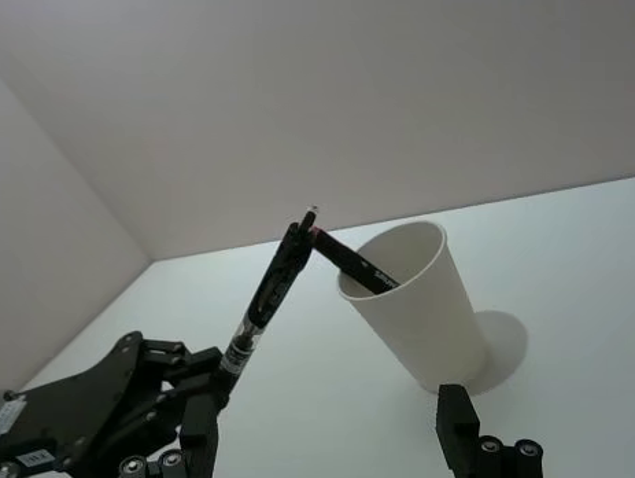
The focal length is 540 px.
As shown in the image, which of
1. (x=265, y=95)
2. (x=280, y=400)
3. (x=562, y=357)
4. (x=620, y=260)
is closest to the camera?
(x=562, y=357)

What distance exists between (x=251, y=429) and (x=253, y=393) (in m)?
0.054

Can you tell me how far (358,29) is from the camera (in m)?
0.557

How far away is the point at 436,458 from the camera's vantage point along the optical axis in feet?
1.235

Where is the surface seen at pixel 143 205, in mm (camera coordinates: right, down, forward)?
(-315, -61, 974)

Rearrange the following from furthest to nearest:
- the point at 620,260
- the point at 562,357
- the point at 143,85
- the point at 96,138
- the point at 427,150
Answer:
1. the point at 96,138
2. the point at 143,85
3. the point at 427,150
4. the point at 620,260
5. the point at 562,357

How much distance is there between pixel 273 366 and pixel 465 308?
10.19 inches

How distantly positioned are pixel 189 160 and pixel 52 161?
308 mm

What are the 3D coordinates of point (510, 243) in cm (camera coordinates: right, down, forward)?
(19.1, 0.5, 53.6)

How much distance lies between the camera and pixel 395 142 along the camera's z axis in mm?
626

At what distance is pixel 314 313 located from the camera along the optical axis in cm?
63.2

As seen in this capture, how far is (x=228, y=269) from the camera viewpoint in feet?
2.794

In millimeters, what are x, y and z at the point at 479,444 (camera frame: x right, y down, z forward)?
(44, 55, 145)

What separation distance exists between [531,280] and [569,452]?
0.580ft

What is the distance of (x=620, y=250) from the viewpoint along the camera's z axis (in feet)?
1.471

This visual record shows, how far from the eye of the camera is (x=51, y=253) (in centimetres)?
94.8

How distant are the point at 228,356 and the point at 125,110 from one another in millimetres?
666

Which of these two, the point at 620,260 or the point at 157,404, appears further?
the point at 620,260

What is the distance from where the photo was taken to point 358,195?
0.709m

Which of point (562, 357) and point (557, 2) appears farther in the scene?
point (557, 2)

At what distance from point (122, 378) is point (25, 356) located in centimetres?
73.6

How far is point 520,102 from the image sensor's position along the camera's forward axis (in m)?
0.525

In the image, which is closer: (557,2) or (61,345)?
(557,2)
